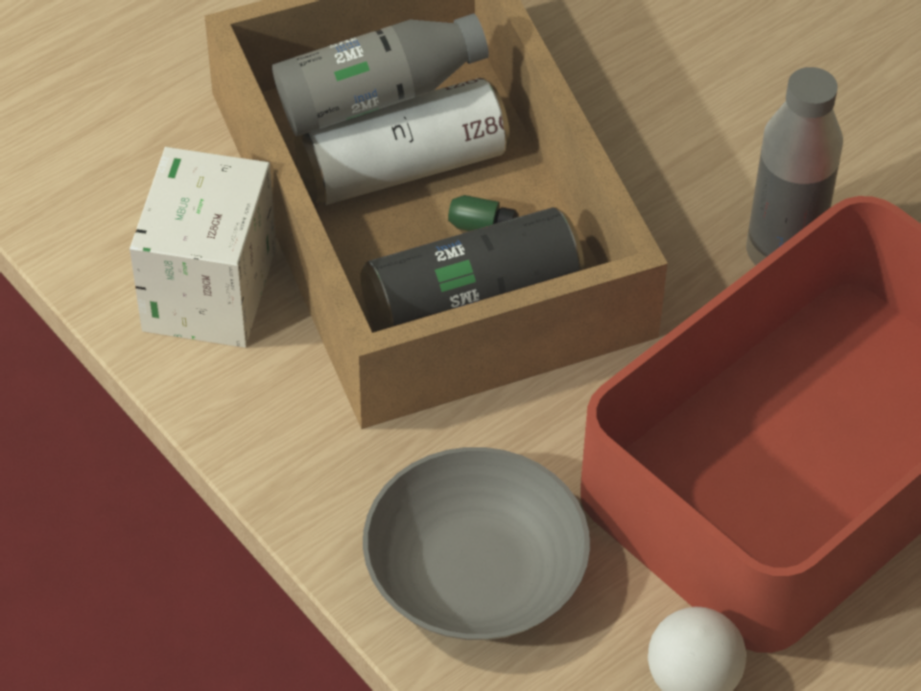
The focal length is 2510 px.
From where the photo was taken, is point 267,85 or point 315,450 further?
point 267,85

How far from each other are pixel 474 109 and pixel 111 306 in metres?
0.27

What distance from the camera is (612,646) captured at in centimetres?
145.1

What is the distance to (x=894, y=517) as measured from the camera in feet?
4.73

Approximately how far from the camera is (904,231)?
1545 mm

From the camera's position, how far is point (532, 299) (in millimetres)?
1509

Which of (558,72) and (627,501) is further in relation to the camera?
(558,72)

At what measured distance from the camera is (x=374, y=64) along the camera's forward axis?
1.59 m

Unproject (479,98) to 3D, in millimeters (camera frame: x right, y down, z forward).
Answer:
(12, -161, 1634)

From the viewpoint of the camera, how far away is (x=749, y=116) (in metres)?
1.70

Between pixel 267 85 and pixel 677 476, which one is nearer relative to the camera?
pixel 677 476

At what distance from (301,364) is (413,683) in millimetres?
239

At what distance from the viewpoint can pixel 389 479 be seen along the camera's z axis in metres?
1.52

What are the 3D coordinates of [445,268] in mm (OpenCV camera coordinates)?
(-9, -48, 1549)

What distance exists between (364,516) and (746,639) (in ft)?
0.79

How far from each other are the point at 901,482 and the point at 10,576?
124.3 cm

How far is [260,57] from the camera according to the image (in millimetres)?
1681
